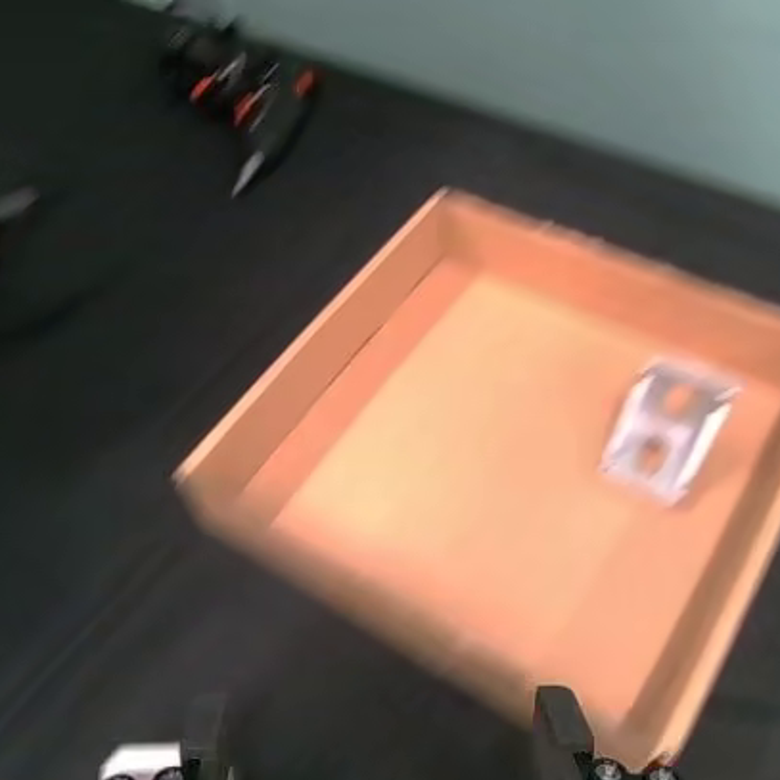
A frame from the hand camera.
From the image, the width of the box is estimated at 0.201 meters.
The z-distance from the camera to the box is 0.336 meters.
